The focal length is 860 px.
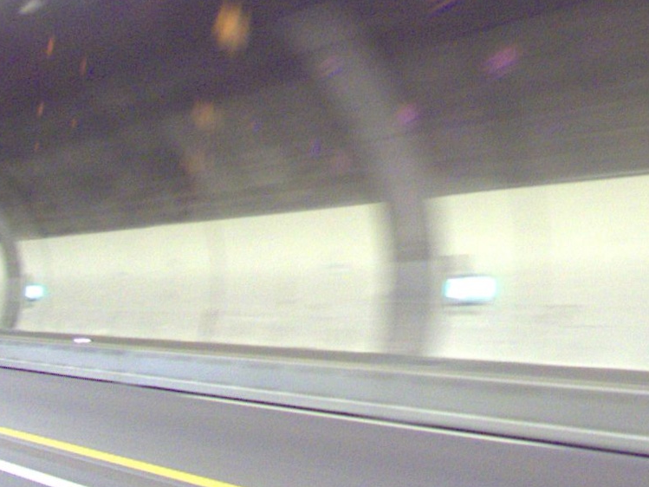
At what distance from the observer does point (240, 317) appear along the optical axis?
69.3 ft

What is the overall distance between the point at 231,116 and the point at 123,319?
341 inches

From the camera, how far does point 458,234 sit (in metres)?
15.9

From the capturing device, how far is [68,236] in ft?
93.0

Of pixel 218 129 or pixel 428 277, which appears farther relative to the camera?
pixel 218 129

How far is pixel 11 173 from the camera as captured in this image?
28.7 metres

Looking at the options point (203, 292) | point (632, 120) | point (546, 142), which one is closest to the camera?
point (632, 120)

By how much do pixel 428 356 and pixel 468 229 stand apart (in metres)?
2.38

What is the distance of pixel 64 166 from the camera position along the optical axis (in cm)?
2597

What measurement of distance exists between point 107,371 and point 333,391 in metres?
5.58

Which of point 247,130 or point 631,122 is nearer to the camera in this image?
point 631,122

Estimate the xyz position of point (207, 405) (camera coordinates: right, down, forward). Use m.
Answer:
(-1.40, 1.95, 10.91)

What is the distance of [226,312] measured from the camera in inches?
852

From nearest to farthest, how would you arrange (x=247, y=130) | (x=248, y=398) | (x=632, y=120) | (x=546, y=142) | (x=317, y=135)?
(x=248, y=398) → (x=632, y=120) → (x=546, y=142) → (x=317, y=135) → (x=247, y=130)

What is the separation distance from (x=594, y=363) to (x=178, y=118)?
11.5 meters

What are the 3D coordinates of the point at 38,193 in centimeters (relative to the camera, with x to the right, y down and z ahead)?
(-860, -144, 2832)

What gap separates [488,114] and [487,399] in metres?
7.20

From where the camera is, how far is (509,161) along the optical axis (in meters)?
14.6

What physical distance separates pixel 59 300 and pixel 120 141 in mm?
8154

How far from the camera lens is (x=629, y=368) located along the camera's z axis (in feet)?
39.7

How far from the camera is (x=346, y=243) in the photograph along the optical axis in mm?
18315

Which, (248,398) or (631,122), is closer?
(248,398)

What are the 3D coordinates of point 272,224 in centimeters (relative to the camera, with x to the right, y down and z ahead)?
(-112, -41, 2020)
